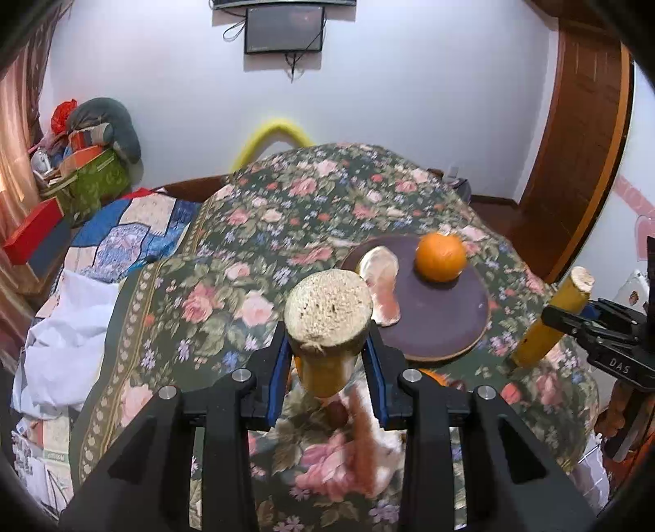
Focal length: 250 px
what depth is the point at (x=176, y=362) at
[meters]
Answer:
0.213 m.
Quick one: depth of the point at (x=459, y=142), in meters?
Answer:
1.476 m.
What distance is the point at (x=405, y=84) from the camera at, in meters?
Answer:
1.167 m.
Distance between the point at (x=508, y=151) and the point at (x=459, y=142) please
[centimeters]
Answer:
56.4 cm.
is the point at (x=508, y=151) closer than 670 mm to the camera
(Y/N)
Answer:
N.
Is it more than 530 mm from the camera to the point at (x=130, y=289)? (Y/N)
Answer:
N.
